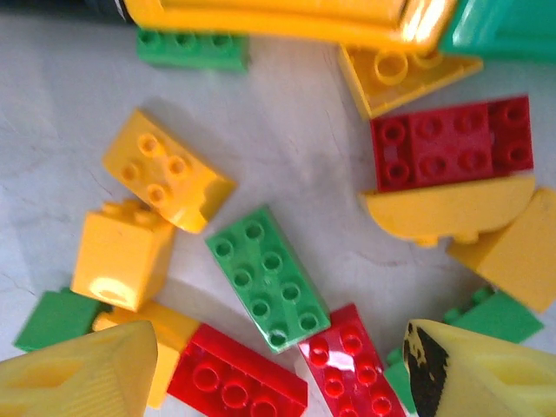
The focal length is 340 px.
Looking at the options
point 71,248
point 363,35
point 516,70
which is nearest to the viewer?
point 363,35

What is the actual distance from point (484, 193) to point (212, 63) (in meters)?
0.126

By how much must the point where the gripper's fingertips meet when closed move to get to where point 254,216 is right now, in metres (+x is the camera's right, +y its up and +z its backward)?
(-0.010, 0.032, -0.061)

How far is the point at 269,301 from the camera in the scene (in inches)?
6.19

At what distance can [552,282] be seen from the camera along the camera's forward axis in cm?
13.2

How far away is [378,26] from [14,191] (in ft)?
0.657

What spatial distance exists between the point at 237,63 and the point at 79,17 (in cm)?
6.8

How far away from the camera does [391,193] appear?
138 millimetres

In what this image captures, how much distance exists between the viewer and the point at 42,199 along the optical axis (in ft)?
0.607

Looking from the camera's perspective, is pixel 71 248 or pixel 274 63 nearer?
pixel 274 63

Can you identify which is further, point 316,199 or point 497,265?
point 316,199

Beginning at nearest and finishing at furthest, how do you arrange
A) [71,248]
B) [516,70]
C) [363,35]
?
[363,35] < [516,70] < [71,248]

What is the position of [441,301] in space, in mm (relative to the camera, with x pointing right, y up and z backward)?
(83, -45, -169)

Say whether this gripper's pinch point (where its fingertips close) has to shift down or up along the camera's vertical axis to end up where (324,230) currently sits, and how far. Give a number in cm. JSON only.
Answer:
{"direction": "up", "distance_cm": 2.5}

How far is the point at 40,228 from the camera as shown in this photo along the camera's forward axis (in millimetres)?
187

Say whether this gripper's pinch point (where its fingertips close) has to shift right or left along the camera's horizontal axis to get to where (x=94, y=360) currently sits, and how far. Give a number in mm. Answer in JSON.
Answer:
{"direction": "left", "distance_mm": 38}

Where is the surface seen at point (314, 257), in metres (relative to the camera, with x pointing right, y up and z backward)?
(0.020, -0.024, -0.173)

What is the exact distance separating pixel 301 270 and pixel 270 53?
105 millimetres

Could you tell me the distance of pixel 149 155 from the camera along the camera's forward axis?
6.01 inches

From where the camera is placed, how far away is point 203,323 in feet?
0.582

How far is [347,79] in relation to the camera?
0.156m

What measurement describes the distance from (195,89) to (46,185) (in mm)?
97

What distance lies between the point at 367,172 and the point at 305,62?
0.061m

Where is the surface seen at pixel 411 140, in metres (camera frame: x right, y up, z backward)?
(0.058, 0.029, -0.143)

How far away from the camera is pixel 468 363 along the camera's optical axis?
0.066 meters

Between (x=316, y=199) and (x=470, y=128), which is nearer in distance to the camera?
(x=470, y=128)

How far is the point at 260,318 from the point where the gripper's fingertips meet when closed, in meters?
0.064
